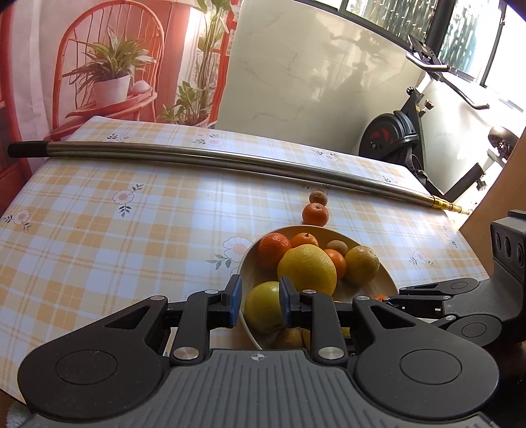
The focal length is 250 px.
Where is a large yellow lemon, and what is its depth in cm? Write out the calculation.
Location: (307, 265)
Endpoints: (278, 263), (336, 271)
Size in the image = √((336 − 278)² + (271 − 263)²) = 59 px
Real size ≈ 5.6 cm
Depth = focal length × real size / size in the image = 250 × 5.6 / 59 = 23.7 cm
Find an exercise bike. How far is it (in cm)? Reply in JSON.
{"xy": [393, 139], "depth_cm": 117.2}
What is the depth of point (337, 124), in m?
1.520
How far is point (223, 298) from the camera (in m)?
0.105
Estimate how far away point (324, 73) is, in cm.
127.0
